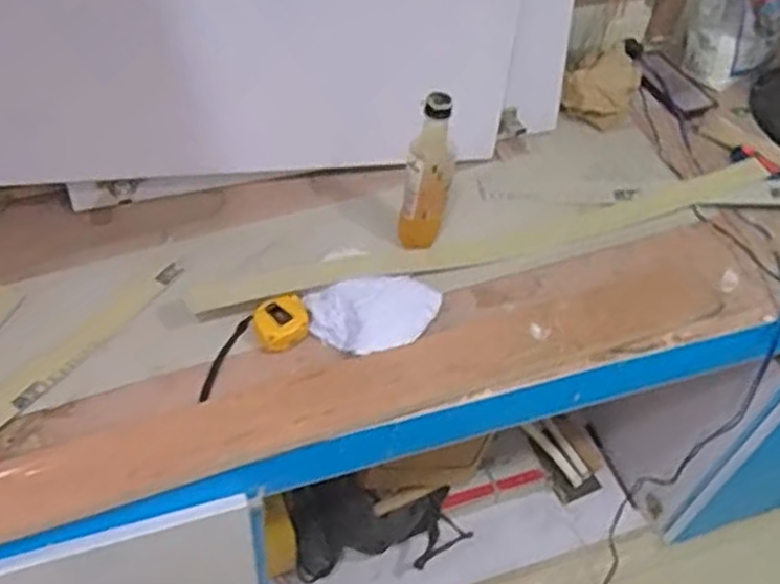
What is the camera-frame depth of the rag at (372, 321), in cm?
93.2
